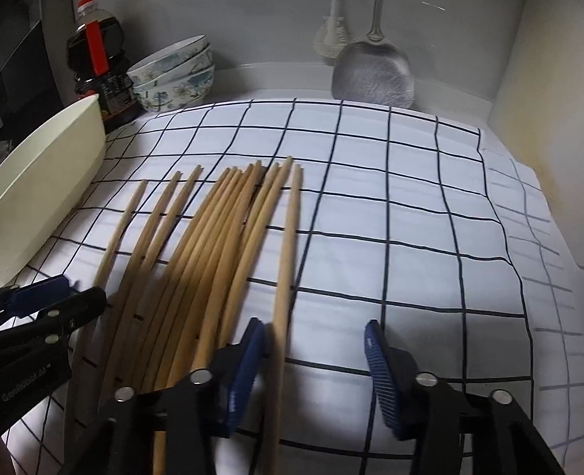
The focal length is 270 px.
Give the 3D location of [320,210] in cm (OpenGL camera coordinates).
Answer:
(1.9, 1.8, -17.5)

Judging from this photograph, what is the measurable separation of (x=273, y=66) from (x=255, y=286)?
0.34 m

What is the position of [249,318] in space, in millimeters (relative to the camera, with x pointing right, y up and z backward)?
(-22, -40, -130)

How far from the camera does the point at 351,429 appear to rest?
3.57 inches

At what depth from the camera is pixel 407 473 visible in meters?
0.07

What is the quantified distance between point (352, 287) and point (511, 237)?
0.456 feet

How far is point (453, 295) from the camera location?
0.13 meters

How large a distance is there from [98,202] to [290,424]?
0.817ft

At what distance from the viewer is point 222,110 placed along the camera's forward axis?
25.9 centimetres

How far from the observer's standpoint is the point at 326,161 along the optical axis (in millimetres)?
212

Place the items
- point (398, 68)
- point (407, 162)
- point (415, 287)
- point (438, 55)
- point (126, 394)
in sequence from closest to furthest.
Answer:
point (126, 394) < point (415, 287) < point (407, 162) < point (398, 68) < point (438, 55)

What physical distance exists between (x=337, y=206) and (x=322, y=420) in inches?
5.12

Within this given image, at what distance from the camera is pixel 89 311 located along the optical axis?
115 mm

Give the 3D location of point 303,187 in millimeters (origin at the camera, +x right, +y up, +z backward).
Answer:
(8, 36, -191)

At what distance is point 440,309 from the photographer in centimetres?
12.2

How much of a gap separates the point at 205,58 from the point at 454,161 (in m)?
0.31

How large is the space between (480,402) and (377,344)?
0.05 m

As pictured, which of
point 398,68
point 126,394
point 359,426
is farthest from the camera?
point 398,68

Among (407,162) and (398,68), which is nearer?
(407,162)

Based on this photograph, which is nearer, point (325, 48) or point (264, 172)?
point (264, 172)

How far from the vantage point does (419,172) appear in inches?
7.92

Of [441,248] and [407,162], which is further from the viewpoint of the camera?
[407,162]

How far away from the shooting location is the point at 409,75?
0.24 m
